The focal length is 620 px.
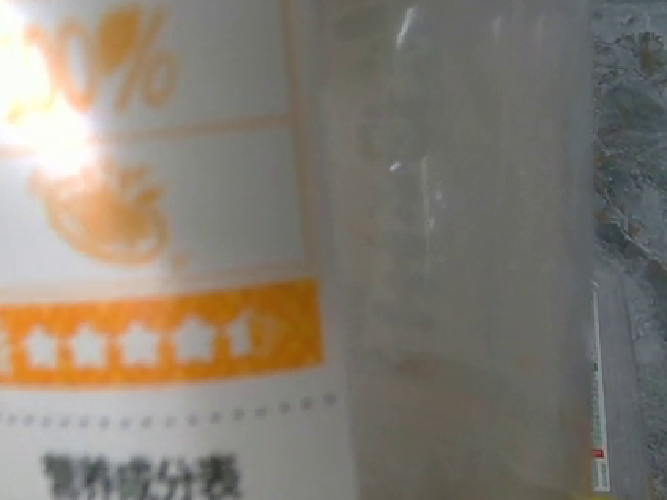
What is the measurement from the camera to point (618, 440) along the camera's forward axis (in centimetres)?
20.1

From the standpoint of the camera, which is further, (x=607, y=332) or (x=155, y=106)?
(x=607, y=332)

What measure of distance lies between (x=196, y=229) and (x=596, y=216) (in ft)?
0.966

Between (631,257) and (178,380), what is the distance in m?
0.286

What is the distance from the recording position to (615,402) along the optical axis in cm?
20.7

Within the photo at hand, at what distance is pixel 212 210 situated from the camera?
44mm

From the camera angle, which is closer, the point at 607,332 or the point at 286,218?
the point at 286,218

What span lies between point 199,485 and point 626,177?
0.311 meters

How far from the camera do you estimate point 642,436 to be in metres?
0.208

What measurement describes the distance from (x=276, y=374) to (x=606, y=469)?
0.185 metres

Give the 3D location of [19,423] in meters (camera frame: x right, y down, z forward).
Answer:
(-0.024, 0.013, 0.044)

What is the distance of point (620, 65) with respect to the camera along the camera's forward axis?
345 millimetres

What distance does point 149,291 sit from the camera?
0.043 metres

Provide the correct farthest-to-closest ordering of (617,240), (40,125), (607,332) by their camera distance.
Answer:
(617,240), (607,332), (40,125)

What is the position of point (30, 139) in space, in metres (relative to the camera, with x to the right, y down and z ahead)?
(-0.021, -0.008, 0.042)

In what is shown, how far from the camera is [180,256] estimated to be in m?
0.043

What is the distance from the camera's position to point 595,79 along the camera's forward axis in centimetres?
34.4

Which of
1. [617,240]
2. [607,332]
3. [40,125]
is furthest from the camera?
[617,240]

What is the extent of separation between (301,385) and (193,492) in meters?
0.011

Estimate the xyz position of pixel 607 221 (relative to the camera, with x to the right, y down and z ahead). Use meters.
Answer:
(0.130, -0.013, 0.301)

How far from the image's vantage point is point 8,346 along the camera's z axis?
4.4cm

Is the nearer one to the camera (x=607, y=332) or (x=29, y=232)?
(x=29, y=232)
